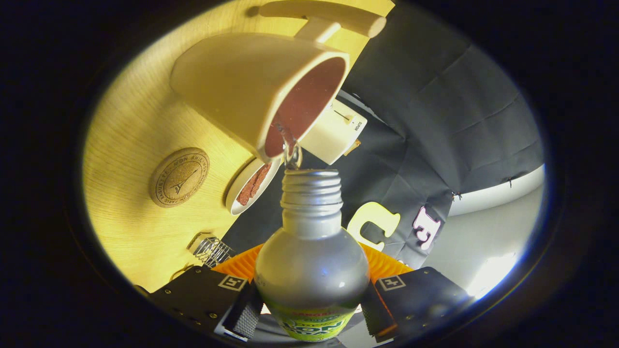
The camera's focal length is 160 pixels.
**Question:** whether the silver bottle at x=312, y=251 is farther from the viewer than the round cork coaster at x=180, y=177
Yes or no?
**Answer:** No.

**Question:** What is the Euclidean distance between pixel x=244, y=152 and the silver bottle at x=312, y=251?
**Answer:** 23.6 cm.

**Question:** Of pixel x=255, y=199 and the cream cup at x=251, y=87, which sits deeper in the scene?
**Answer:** Pixel x=255, y=199.

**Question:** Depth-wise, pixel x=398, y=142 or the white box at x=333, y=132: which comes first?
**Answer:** The white box at x=333, y=132.

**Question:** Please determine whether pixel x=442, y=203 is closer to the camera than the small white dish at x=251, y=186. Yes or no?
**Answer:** No.

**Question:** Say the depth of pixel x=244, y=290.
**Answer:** 5.7 cm.

